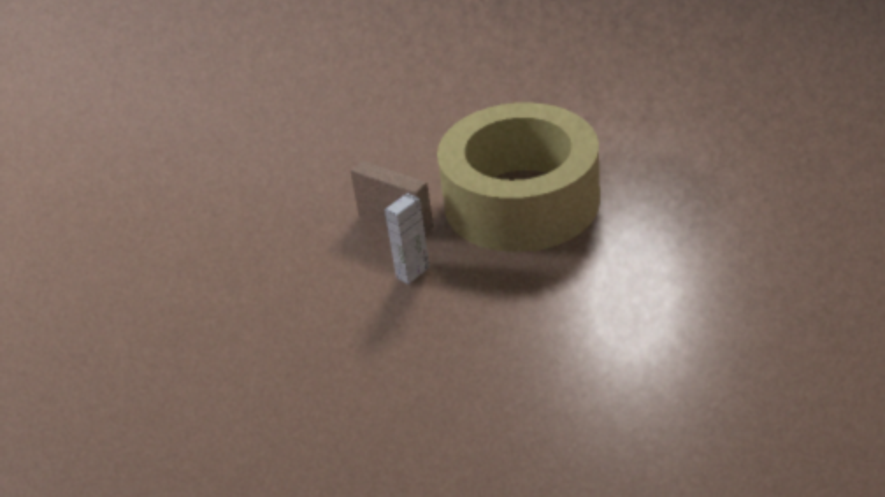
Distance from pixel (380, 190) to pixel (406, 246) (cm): 6.6
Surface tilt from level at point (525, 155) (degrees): 90
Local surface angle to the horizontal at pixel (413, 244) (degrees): 90
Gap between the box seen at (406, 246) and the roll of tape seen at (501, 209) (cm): 3.7
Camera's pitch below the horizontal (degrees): 40
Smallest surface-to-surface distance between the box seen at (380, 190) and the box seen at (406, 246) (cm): 2.4
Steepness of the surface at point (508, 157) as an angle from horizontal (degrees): 90
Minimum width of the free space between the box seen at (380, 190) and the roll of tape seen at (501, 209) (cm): 1.1
